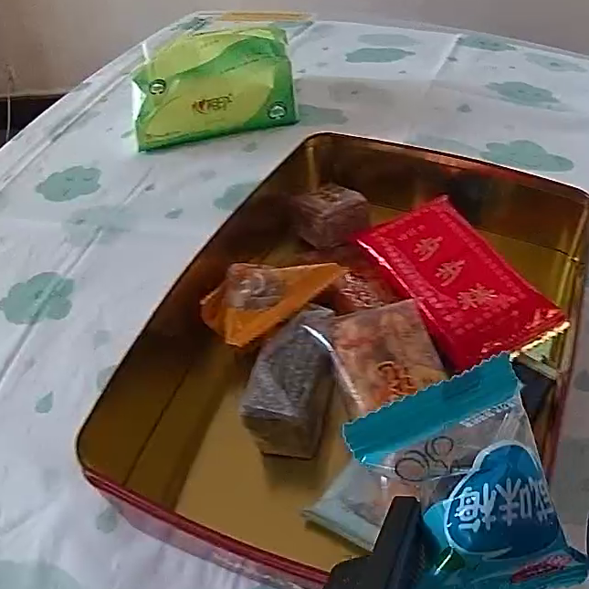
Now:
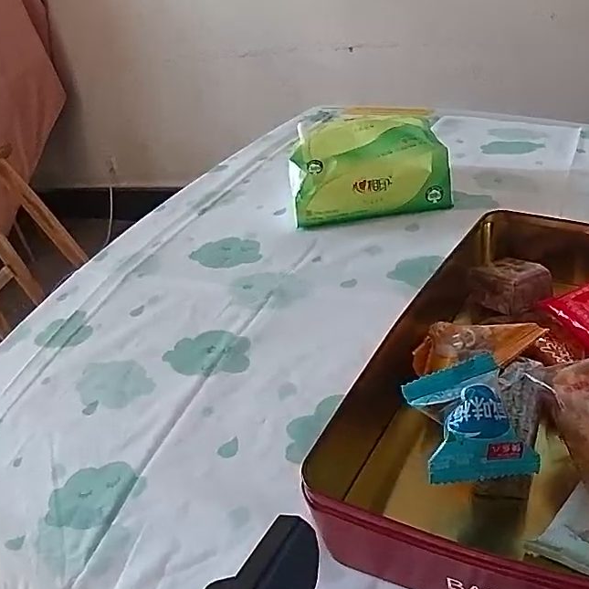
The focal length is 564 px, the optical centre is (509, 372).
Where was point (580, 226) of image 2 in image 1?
[411, 150]
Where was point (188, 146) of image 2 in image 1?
[83, 51]
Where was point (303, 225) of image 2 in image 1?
[144, 149]
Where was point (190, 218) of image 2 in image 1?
[43, 146]
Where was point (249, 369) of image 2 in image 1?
[70, 315]
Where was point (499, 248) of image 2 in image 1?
[324, 174]
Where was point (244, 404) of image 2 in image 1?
[62, 353]
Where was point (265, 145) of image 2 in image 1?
[132, 58]
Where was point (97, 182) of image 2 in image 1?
out of view
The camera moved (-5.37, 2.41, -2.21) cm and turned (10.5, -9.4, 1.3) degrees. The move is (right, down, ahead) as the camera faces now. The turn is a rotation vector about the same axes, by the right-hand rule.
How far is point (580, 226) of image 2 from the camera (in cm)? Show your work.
In image 1: (411, 150)
Lens distortion: too large to triangulate
Depth ≈ 35.1 cm
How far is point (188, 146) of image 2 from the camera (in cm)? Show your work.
In image 1: (83, 51)
Lens distortion: too large to triangulate
Depth ≈ 153.9 cm
